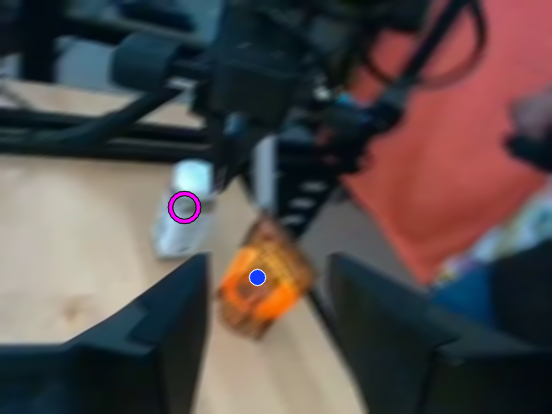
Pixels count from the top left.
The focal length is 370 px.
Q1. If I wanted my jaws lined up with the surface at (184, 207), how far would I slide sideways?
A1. left by 5.7 centimeters

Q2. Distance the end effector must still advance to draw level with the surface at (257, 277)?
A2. about 20.6 centimeters

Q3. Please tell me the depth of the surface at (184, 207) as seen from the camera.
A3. about 35.7 centimeters

